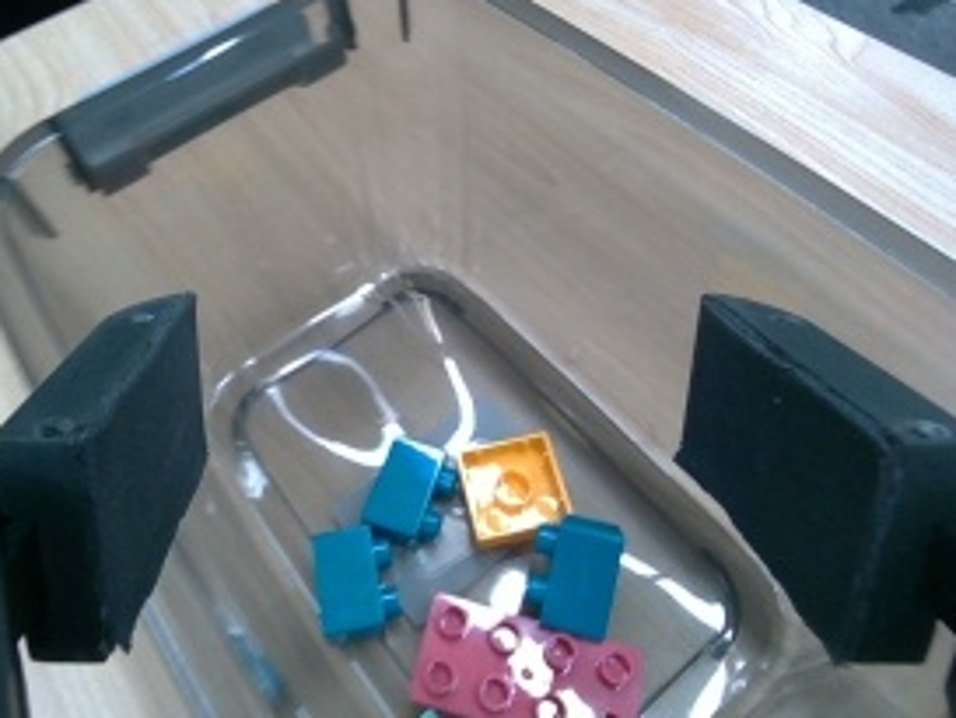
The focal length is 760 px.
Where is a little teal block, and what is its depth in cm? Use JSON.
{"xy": [572, 590], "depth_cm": 22.6}
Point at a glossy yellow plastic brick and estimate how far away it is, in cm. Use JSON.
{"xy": [516, 499], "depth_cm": 25.1}
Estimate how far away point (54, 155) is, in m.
0.210
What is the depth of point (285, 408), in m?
0.295
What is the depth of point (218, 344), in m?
0.311
